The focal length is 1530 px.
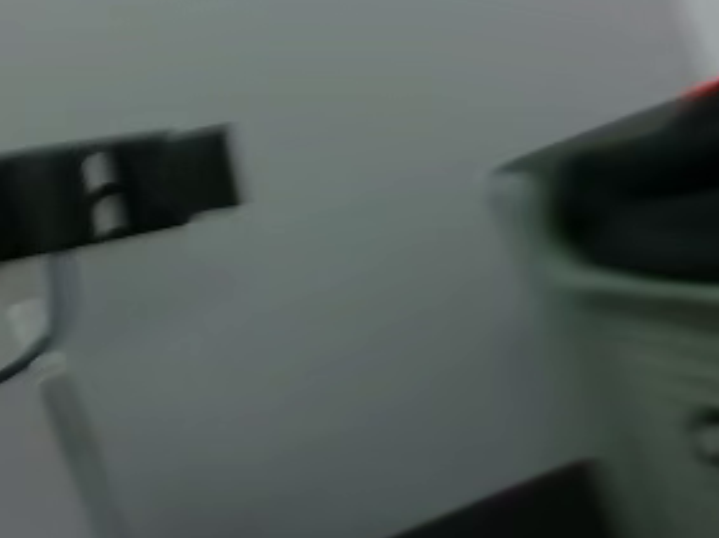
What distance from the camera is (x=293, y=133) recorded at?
776 millimetres

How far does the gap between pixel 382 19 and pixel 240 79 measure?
0.08 m

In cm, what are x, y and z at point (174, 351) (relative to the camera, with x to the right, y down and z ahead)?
(-9.2, 4.1, 76.3)

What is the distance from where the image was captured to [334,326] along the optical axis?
78.6 centimetres

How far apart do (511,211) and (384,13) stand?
0.693 ft

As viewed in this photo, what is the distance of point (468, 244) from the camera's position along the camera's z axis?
31.76 inches

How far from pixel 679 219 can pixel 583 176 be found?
6.6 cm

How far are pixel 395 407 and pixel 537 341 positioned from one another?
85 mm

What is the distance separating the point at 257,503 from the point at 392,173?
0.597 feet

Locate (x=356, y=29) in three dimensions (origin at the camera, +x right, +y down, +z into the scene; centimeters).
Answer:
(-0.1, -12.3, 78.4)

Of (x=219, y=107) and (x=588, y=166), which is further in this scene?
(x=219, y=107)

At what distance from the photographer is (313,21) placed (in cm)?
77.7

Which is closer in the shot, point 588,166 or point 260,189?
point 588,166

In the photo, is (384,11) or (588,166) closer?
(588,166)

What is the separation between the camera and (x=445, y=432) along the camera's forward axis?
806 millimetres

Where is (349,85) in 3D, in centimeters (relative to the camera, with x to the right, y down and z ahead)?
(-0.5, -9.4, 78.4)

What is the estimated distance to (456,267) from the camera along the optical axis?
0.81m

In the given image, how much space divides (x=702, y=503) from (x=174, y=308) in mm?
302

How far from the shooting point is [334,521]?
31.11 inches

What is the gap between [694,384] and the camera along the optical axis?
52.9cm

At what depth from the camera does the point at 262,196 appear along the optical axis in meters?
0.77
